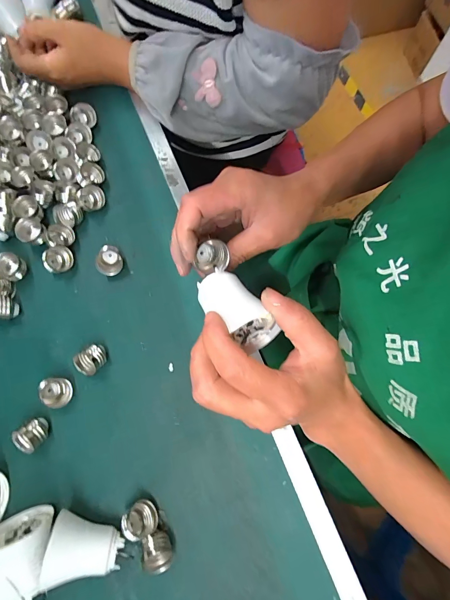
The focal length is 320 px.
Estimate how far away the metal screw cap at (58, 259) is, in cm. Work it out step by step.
Edges: (42, 260), (74, 260)
True span ≈ 3.5 cm
Span in the image = 74 - 42 = 32 px
Distance from the camera = focal length × true span / span in the image = 320 × 3.5 / 32 = 35.0 cm
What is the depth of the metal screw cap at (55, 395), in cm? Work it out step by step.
Edges: (38, 393), (73, 393)
True span ≈ 3.4 cm
Span in the image = 73 - 38 = 35 px
Distance from the camera = focal length × true span / span in the image = 320 × 3.4 / 35 = 31.1 cm
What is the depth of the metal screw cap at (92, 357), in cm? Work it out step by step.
Edges: (77, 370), (105, 348)
True span ≈ 3.6 cm
Span in the image = √((105 - 77)² + (370 - 348)²) = 36 px
Distance from the camera = focal length × true span / span in the image = 320 × 3.6 / 36 = 32.0 cm
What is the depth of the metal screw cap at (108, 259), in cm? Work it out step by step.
Edges: (109, 245), (109, 277)
True span ≈ 3.5 cm
Span in the image = 277 - 245 = 32 px
Distance from the camera = focal length × true span / span in the image = 320 × 3.5 / 32 = 35.0 cm
